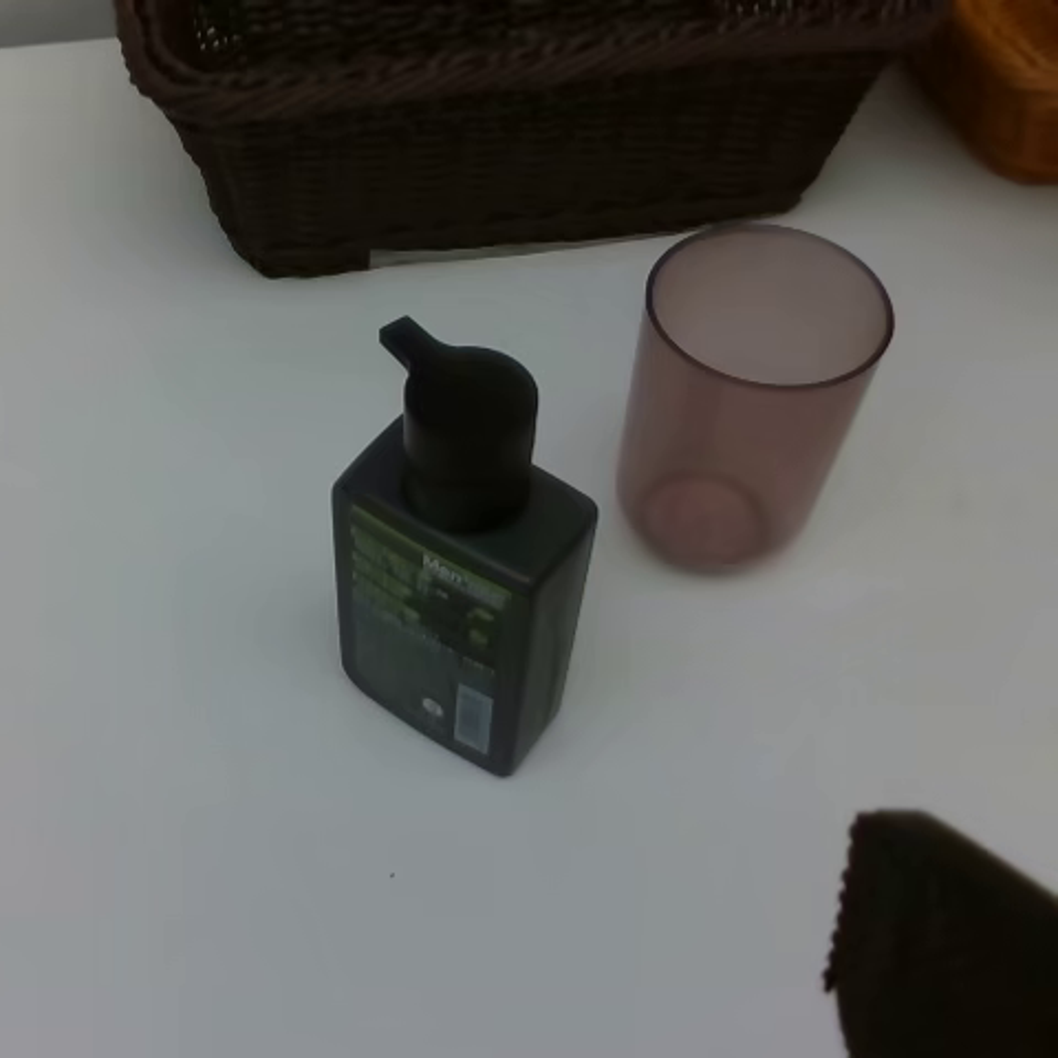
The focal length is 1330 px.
Q: From end to end, how long is the mauve cup (inches)? Reply in plain English.
A: Probably 4.4 in.
Q: I'm curious how wide the mauve cup is. Answer in inches. Reply in plain English.
A: That'd be about 2.6 in.
Q: Give the 3D distance separating the mauve cup near column 748, row 395 and the dark green bottle near column 463, row 576. Answer in inches. Reply in plain English.
A: Approximately 3.9 in.
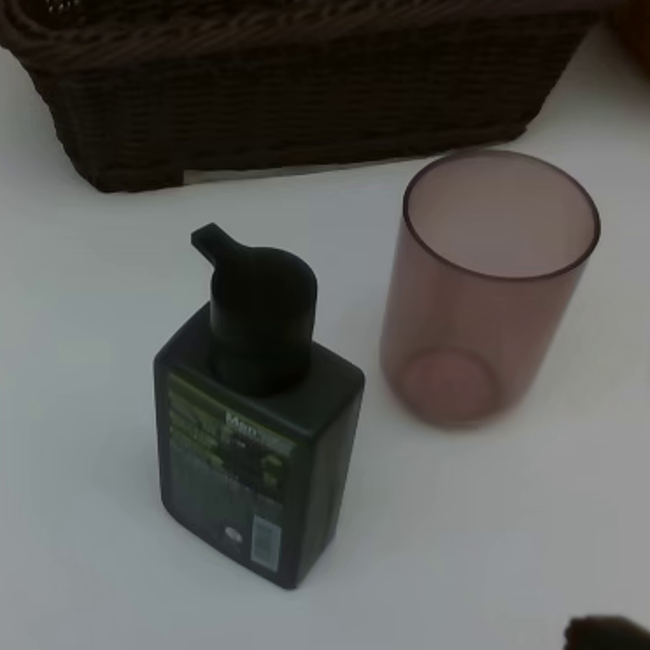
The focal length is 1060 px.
Q: Give the 3D distance separating the dark green bottle near column 258, row 430 and the mauve cup near column 486, row 288. Answer in inches. Reply in plain English.
A: Approximately 3.9 in.
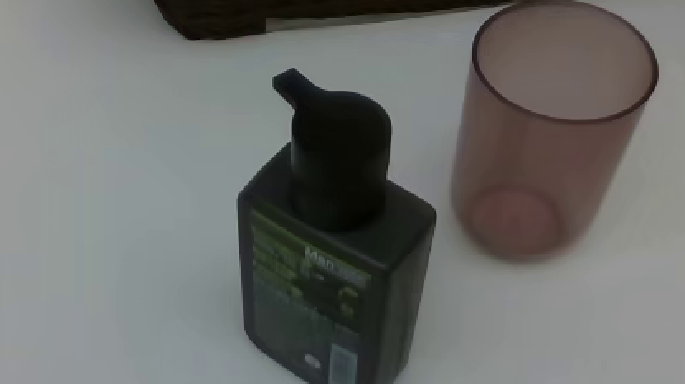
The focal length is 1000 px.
Q: Give the 3D distance separating the green bottle near column 332, row 269 and the cup near column 550, row 129. Answer in inches. Reply in plain English.
A: Approximately 3.9 in.
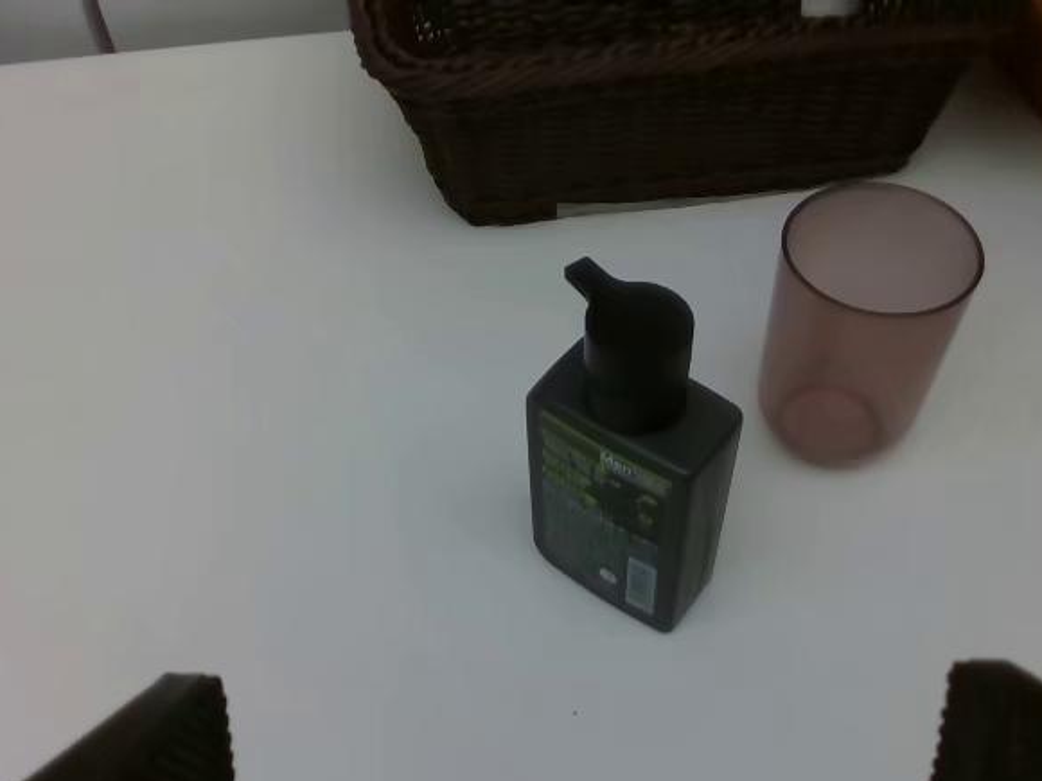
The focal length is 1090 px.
Q: Give the 3D distance separating the cup near column 866, row 324 and the green bottle near column 633, row 474. Answer in inches. Reply in plain English.
A: Approximately 3.9 in.
